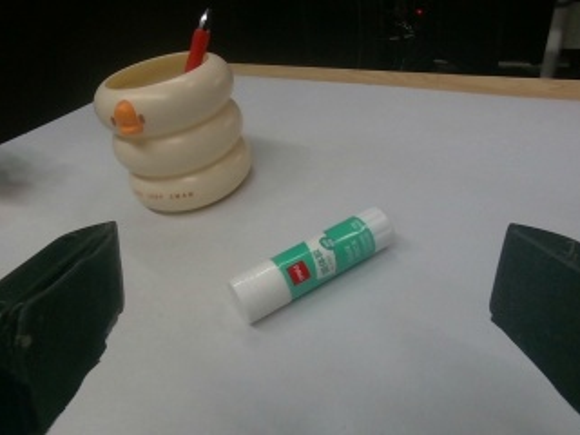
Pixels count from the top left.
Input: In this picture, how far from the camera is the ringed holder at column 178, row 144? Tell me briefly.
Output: Measured from the camera, the ringed holder at column 178, row 144 is 0.265 m away.
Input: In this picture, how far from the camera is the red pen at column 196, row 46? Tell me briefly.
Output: Measured from the camera, the red pen at column 196, row 46 is 0.290 m away.
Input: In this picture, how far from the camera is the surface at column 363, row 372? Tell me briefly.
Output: Measured from the camera, the surface at column 363, row 372 is 0.179 m away.
